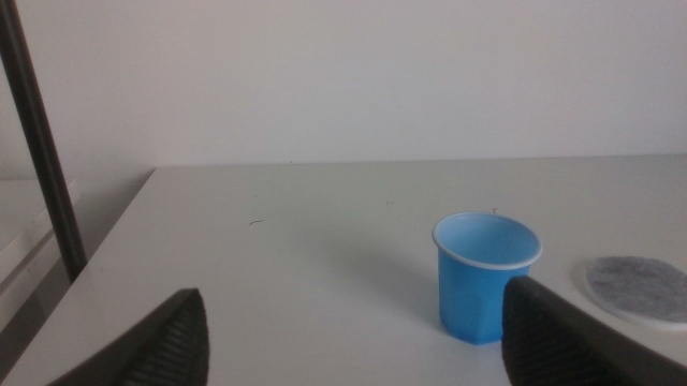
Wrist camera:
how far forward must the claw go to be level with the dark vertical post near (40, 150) 27.8 centimeters
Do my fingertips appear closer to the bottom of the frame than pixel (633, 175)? yes
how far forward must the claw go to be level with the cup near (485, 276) 16.7 centimeters
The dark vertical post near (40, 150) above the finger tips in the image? yes
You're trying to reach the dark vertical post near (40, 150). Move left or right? left
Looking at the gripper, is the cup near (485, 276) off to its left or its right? right
